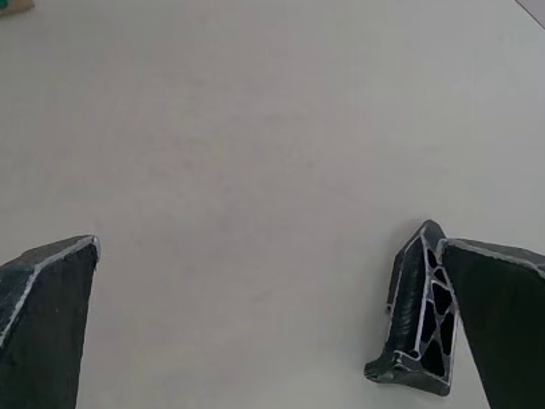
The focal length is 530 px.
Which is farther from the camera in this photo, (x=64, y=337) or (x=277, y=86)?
(x=277, y=86)

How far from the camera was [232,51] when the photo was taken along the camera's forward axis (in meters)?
0.248

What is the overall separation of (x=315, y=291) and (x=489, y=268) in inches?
4.34

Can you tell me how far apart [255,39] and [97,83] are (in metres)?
0.083

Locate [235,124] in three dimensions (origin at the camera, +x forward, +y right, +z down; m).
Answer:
(0.226, -0.016, -0.035)

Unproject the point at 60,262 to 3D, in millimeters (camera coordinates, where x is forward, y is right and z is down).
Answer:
(82, -34, 9)

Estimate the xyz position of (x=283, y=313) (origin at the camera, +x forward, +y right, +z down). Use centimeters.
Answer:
(18.8, 0.4, 3.8)

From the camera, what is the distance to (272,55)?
254mm

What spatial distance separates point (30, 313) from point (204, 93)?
173 mm

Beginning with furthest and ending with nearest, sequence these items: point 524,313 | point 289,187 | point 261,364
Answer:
point 289,187 → point 261,364 → point 524,313

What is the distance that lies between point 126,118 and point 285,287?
0.093 meters

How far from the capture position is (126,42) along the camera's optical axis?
230 millimetres

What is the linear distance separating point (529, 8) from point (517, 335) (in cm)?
33.4

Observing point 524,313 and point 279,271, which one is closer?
point 524,313

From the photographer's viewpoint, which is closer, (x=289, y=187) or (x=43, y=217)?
(x=43, y=217)

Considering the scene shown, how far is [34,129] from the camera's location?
0.194 m

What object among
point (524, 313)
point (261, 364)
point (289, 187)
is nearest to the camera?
point (524, 313)

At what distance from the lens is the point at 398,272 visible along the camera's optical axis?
0.206 m

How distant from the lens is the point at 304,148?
23.1cm

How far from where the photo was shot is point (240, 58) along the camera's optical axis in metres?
0.247

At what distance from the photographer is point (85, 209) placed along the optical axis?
184 millimetres

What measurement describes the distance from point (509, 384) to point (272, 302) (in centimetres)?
11.1

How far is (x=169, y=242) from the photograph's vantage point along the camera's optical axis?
18.8 cm
